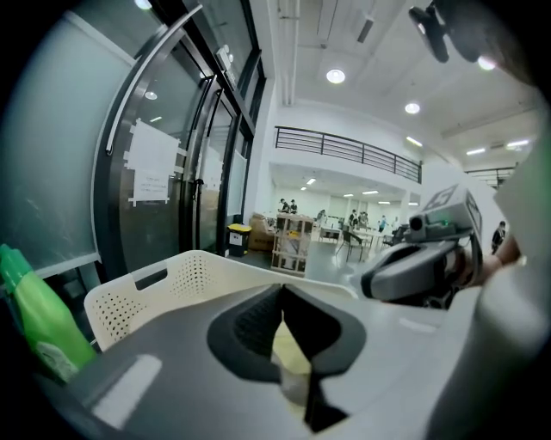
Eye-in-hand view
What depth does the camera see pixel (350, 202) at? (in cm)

It's about 495.5 centimeters away.

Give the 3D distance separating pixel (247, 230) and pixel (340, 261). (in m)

I'd say 2.106 meters.

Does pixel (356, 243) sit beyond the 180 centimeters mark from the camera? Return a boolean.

True

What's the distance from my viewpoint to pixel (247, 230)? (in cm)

Looks like 230.0 centimeters.

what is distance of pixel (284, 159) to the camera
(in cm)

Depth: 396.5 centimeters.

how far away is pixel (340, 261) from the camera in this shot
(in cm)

266.6 centimeters.

